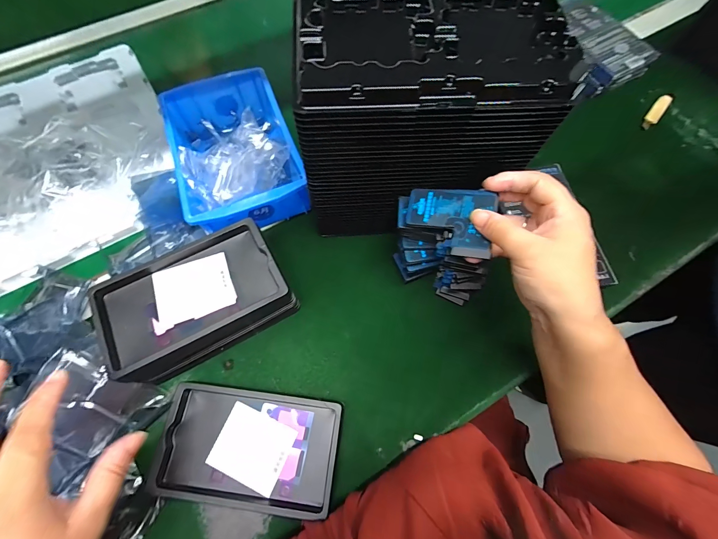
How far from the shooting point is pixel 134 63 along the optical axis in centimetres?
47.3

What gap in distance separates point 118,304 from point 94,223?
44.1 cm

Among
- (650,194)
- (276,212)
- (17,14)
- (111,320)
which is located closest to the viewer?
(111,320)

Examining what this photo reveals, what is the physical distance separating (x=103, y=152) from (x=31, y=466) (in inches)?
13.16

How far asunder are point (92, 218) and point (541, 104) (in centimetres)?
74.0

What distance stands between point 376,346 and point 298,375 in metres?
0.088

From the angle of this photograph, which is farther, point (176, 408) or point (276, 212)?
point (276, 212)

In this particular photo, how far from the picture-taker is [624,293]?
1.132 feet

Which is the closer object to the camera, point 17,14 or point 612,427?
point 612,427

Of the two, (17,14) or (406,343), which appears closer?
(406,343)

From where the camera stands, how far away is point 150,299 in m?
0.284

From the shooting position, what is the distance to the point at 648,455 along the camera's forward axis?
0.242 metres

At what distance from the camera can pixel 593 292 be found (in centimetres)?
21.4

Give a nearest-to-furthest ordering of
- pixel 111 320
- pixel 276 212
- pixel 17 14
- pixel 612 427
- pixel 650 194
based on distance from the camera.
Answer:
1. pixel 612 427
2. pixel 111 320
3. pixel 276 212
4. pixel 650 194
5. pixel 17 14

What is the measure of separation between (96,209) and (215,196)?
39.4cm

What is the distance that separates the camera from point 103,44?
482 millimetres

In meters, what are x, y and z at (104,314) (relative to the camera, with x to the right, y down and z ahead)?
(-0.231, 0.041, 0.276)

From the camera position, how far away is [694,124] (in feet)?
1.429

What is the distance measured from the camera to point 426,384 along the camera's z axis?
313 millimetres

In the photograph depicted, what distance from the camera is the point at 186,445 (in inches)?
11.25

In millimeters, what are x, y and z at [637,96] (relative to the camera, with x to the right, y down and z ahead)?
(418, -260, 456)

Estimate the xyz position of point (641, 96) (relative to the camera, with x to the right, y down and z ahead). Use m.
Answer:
(0.423, -0.259, 0.456)

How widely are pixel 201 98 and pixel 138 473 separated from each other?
0.423 meters
